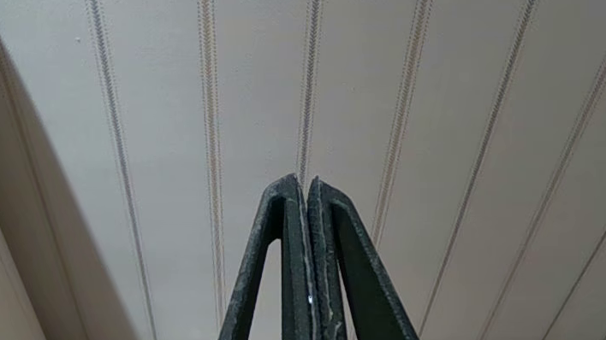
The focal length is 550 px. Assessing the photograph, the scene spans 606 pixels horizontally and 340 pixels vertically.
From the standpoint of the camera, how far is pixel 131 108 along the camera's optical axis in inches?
25.10

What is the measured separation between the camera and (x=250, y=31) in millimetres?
590

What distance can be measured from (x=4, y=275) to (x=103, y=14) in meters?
0.39

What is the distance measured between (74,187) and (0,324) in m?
0.21

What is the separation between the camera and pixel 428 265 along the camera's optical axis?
834 millimetres

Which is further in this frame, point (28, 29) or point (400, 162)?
point (400, 162)

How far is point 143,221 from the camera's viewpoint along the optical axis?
2.460 ft

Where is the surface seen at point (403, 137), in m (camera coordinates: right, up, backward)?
(0.119, 0.037, -0.686)

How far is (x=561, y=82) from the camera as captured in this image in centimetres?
65.0

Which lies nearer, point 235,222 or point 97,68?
point 97,68

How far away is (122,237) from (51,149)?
167 millimetres

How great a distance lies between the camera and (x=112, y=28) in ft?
1.89

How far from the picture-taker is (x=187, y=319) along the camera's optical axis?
885mm

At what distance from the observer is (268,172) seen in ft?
2.33

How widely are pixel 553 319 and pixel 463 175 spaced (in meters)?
0.39

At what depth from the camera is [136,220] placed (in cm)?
74.7

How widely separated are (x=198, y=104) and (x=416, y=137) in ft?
0.88

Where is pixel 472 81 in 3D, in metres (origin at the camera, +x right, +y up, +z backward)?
(0.187, 0.097, -0.643)

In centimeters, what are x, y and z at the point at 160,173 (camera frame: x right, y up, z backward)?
(-18.7, -0.6, -70.1)

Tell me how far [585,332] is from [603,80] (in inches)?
20.32
